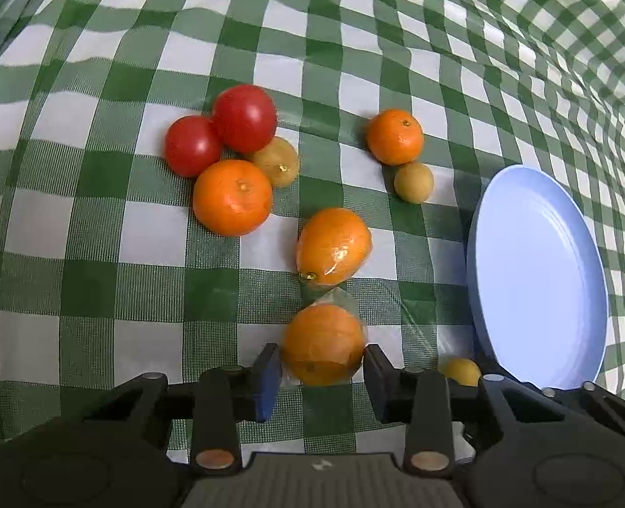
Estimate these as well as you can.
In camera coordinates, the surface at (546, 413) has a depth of 2.7in.
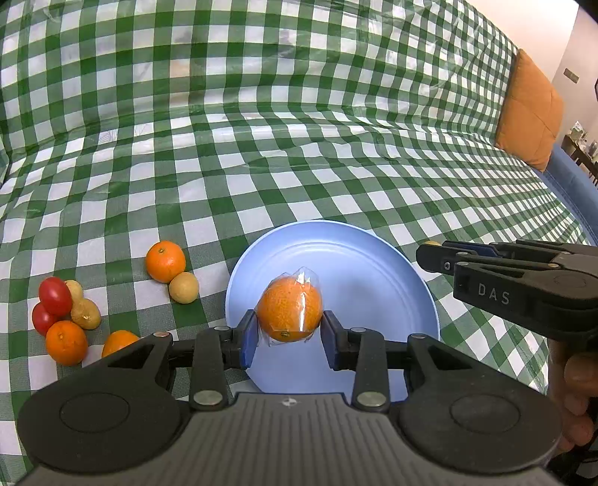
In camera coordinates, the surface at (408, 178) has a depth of 17.1in.
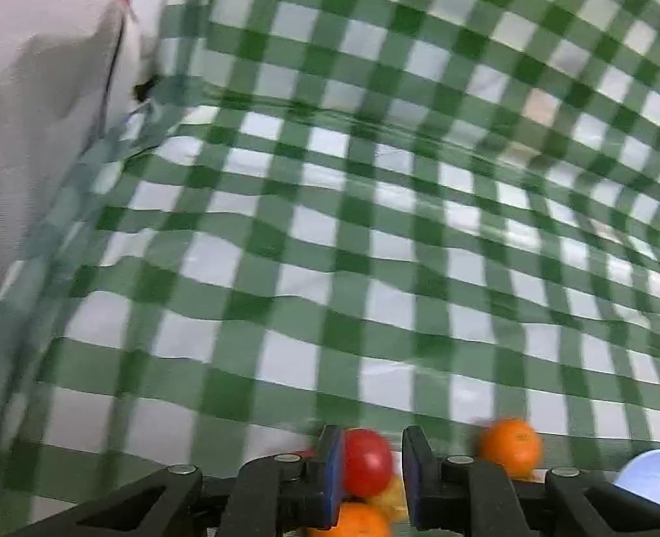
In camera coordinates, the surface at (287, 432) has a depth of 9.7in.
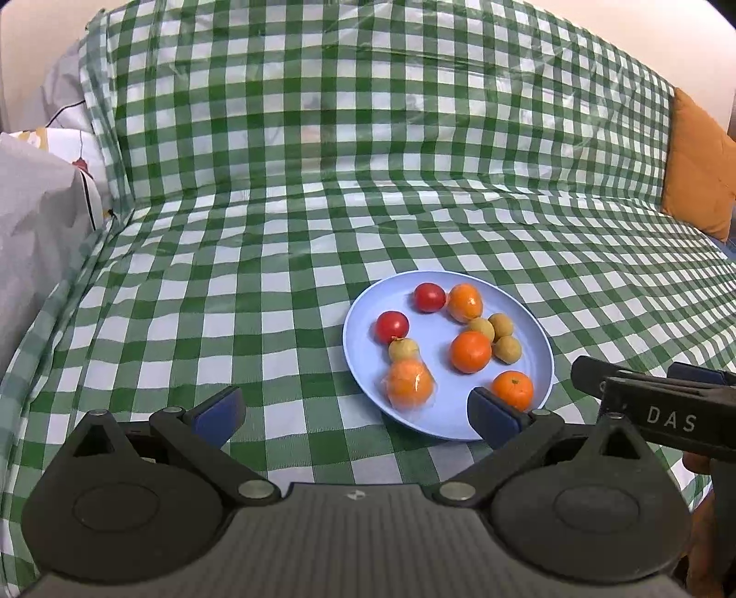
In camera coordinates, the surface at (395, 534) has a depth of 1.9in.
